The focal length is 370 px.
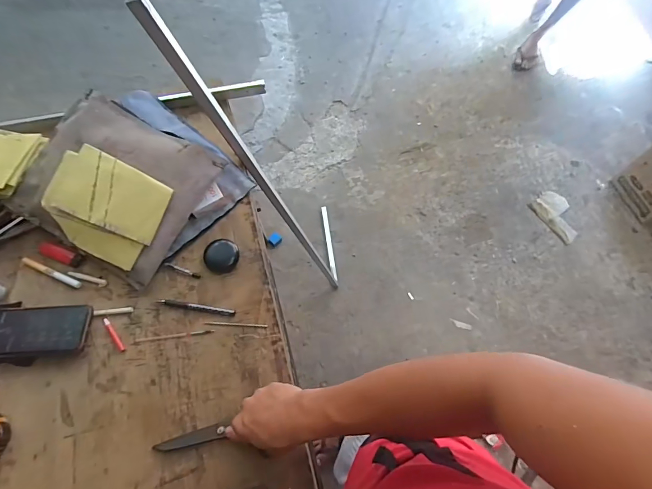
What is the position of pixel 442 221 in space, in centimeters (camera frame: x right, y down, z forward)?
(54.0, -10.6, 167.7)

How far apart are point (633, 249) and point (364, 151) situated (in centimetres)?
130.7

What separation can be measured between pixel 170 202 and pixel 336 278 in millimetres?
1021

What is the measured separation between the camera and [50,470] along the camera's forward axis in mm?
547

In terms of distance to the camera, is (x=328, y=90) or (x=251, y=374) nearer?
(x=251, y=374)

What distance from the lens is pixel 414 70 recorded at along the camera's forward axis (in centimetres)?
211.1

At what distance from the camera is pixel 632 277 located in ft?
5.13

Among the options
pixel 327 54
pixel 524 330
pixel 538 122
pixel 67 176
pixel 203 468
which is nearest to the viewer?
pixel 203 468

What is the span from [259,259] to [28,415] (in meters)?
0.43

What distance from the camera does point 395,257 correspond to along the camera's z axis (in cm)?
160.9

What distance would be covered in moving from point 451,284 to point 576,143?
1015mm

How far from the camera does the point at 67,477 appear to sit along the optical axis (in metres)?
0.54

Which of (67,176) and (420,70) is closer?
(67,176)

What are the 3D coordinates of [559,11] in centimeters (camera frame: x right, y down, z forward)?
(130.0, -129.9, 202.2)

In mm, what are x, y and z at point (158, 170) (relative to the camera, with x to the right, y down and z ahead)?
(-290, -127, 634)

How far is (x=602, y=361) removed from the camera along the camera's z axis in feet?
4.71

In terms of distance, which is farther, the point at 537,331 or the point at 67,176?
the point at 537,331

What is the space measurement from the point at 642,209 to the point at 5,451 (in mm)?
2270

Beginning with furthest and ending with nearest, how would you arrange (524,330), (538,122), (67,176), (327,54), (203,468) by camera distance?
1. (327,54)
2. (538,122)
3. (524,330)
4. (67,176)
5. (203,468)

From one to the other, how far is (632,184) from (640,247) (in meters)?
0.29

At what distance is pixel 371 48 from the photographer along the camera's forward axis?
2176 mm

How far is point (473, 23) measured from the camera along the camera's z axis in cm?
220.2

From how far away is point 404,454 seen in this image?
44.1 cm
